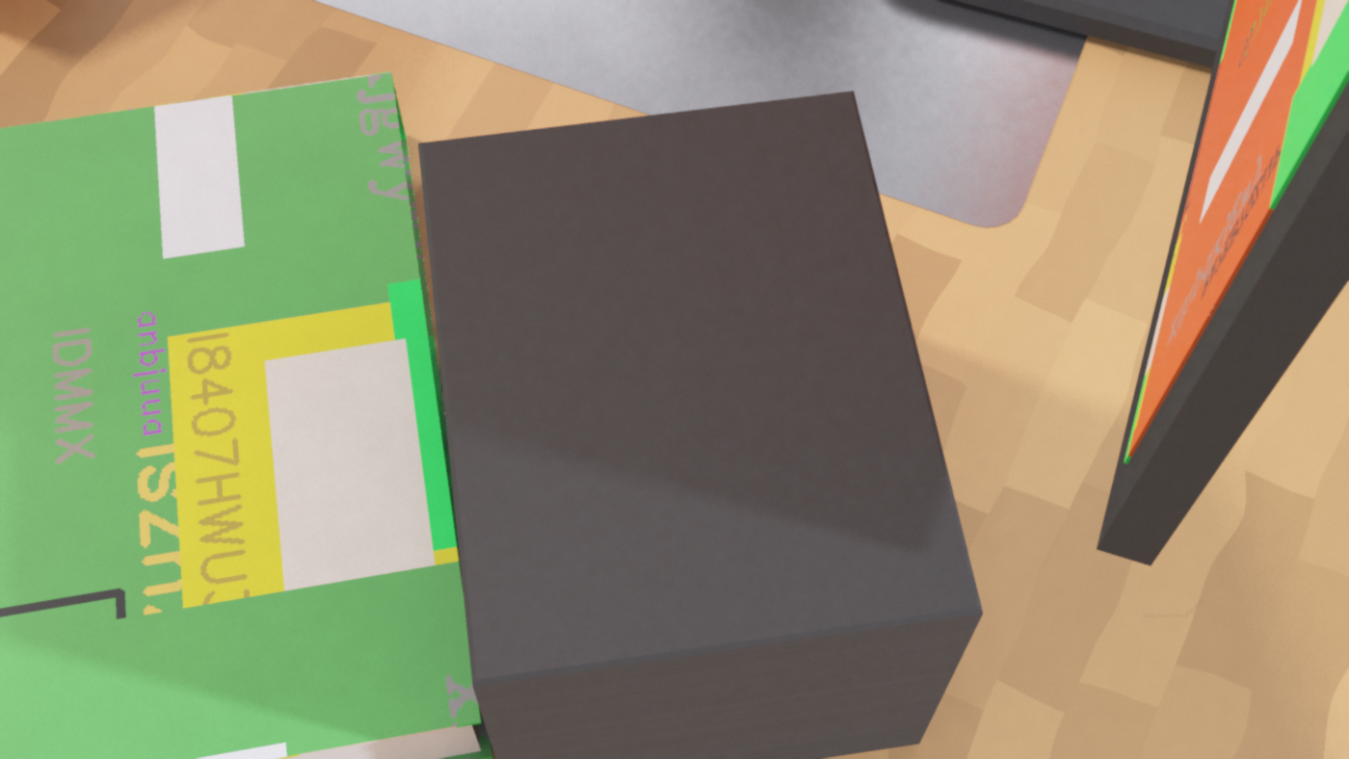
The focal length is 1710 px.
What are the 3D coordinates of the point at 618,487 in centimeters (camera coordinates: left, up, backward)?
(0.9, -1.7, -27.0)

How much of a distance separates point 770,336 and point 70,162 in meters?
0.166

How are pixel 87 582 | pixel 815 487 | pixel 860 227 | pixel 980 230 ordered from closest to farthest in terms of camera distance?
pixel 815 487, pixel 860 227, pixel 87 582, pixel 980 230

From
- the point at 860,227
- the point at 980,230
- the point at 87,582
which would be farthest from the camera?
the point at 980,230

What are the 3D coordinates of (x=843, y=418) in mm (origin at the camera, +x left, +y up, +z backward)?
(-27, -6, -276)

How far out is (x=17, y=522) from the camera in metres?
0.321

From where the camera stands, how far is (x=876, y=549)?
26.5 cm

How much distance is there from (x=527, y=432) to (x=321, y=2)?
0.178 m

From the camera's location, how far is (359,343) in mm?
339

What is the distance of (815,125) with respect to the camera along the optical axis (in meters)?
0.303

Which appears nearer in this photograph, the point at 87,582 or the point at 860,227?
the point at 860,227

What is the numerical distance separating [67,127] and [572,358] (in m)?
0.148

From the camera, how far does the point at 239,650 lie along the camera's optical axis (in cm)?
31.0

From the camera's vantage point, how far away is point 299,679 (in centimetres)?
30.7

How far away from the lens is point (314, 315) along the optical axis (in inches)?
13.47

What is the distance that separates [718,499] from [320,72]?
0.183 metres

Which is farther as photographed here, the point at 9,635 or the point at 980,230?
the point at 980,230

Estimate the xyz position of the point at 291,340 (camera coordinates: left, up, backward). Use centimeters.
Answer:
(7.6, 0.8, -34.0)

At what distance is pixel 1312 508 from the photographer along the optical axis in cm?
35.1

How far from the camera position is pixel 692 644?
0.847ft

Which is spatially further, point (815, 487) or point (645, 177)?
point (645, 177)

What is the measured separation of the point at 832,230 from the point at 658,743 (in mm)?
94
